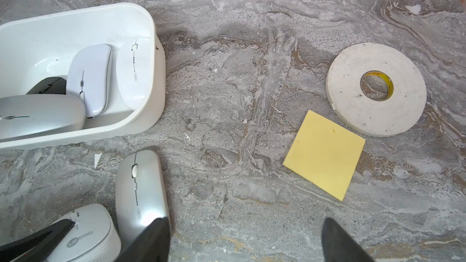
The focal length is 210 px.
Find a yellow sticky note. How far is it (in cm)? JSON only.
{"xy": [325, 154], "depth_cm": 25.9}
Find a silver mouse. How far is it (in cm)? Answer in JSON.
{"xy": [139, 183], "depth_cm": 24.9}
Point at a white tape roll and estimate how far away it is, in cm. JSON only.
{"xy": [378, 118], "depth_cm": 26.7}
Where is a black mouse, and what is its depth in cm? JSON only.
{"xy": [45, 85], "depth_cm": 30.2}
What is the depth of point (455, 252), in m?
0.226
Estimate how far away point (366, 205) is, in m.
0.246
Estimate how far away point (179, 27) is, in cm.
34.8
